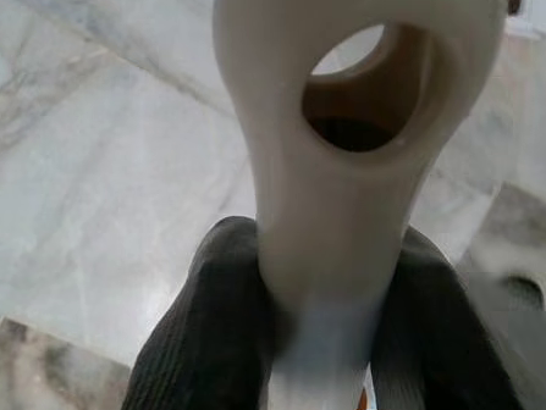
range offset the point at column 48, row 338 behind the point at column 392, row 206 (cm) = 60
distance between the point at column 392, row 206 and the point at column 440, row 136 (cm) = 1
the point at column 97, row 101/the point at column 351, row 337 closer to camera = point at column 351, row 337
